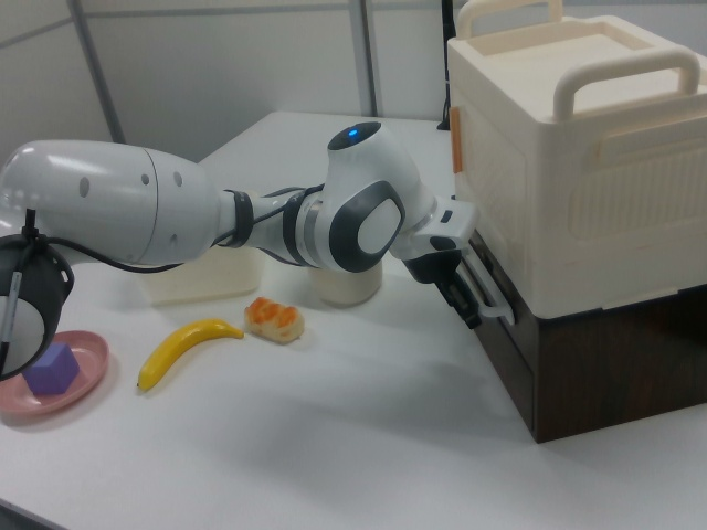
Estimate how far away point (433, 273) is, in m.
0.875
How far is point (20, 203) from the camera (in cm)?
53.3
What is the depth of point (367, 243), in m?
0.752
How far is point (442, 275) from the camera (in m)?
0.878
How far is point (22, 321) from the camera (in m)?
0.491
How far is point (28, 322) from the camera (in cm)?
49.5
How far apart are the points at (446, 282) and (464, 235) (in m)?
0.099
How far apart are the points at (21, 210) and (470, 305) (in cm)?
55.4
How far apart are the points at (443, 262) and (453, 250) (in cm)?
2.2
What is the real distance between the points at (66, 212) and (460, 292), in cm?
51.8
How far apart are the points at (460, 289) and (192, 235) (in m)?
0.408
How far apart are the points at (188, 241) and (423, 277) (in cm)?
36.9
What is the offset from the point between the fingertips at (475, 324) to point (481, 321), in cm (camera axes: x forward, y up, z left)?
-0.8, 0.4, -0.7
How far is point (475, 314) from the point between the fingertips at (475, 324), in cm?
3.2
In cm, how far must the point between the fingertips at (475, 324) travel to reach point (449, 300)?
8.1
